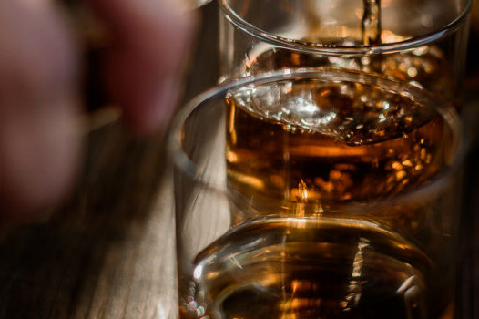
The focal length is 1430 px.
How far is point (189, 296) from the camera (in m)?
0.362
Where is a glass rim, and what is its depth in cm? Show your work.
Location: (326, 76)
Edge pixels: (173, 119), (465, 138)
Span in pixels = √((465 − 173)² + (138 − 119)²) = 293 px
Real span ≈ 7.3 cm
Distance = focal length × real span / span in pixels = 1430 × 7.3 / 293 = 35.6 cm
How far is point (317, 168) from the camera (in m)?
0.387
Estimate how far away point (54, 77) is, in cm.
30.1
